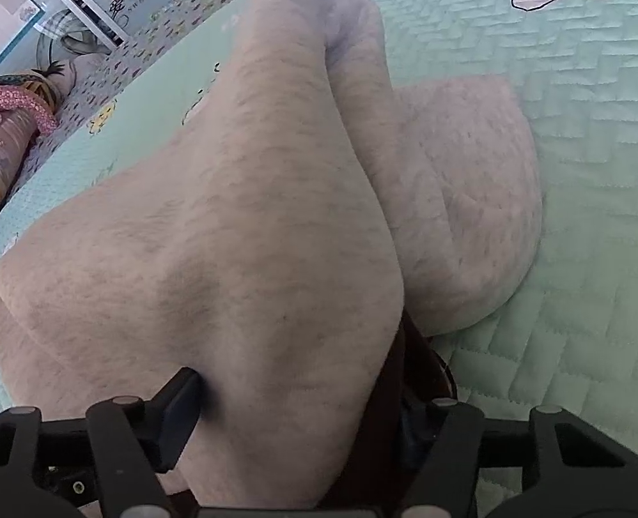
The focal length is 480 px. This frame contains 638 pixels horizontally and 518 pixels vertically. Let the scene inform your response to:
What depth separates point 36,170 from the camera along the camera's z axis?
1.031 metres

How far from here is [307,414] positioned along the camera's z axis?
11.4 centimetres

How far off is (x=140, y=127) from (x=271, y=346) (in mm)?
607

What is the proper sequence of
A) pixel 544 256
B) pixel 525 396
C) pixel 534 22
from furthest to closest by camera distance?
pixel 534 22
pixel 544 256
pixel 525 396

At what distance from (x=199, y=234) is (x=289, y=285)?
25 mm

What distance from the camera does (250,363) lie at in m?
0.112

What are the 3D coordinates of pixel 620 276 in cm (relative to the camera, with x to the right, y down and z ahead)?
(11.8, 0.6, 16.0)

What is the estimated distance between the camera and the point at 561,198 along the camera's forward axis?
0.195 meters

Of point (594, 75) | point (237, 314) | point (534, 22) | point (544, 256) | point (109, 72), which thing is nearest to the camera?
point (237, 314)

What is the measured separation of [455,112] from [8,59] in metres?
2.604

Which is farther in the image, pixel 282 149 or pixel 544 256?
pixel 544 256

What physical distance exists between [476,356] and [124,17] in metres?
2.446

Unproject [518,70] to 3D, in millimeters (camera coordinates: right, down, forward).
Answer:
(123, -115, 258)

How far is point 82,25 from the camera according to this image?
1.986 m

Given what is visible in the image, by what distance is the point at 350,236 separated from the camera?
0.372 feet

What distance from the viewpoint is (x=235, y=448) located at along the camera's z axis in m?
0.122

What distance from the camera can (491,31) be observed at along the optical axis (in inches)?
11.64

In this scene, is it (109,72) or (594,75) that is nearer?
(594,75)

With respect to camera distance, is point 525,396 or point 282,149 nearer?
point 282,149

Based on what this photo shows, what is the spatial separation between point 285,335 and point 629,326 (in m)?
0.128

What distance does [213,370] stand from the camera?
0.120 meters

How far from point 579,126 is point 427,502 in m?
0.214

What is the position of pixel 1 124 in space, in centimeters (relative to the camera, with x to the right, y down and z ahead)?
(-92.0, -40.3, 113.9)
